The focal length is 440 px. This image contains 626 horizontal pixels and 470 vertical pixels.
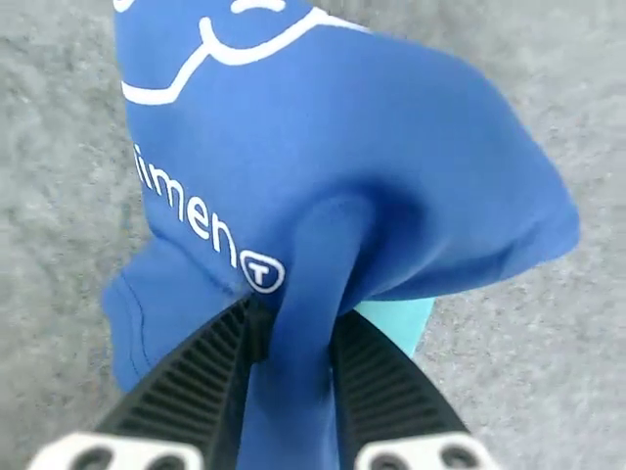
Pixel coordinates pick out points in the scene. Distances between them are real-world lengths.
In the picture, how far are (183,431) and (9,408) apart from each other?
0.626ft

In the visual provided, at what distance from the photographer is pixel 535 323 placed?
313mm

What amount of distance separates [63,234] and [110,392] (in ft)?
0.276

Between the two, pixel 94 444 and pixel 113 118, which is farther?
pixel 113 118

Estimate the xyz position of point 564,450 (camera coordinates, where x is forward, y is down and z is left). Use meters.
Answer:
(0.338, 0.165, -0.185)

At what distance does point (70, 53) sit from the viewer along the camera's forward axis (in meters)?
0.206

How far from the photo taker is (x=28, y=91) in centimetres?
20.2

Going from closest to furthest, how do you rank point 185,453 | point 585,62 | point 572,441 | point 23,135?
point 185,453
point 23,135
point 585,62
point 572,441

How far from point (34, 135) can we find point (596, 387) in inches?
15.94

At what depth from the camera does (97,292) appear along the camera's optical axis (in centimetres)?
22.1

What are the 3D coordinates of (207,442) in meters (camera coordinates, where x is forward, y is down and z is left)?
(0.080, 0.037, 0.021)

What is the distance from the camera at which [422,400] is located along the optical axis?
0.090m

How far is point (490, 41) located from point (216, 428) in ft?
0.904

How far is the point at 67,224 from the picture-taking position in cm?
21.3

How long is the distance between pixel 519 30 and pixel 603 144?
4.01 inches

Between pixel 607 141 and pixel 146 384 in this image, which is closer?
pixel 146 384

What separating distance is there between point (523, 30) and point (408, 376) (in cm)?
26.8

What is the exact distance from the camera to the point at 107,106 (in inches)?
8.36

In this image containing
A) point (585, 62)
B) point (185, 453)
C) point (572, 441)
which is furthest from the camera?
point (572, 441)

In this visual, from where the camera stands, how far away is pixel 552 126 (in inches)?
11.58

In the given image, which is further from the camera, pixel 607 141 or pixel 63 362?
pixel 607 141

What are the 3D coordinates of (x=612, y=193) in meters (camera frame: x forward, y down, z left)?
(0.318, -0.030, -0.208)

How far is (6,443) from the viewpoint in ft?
0.708
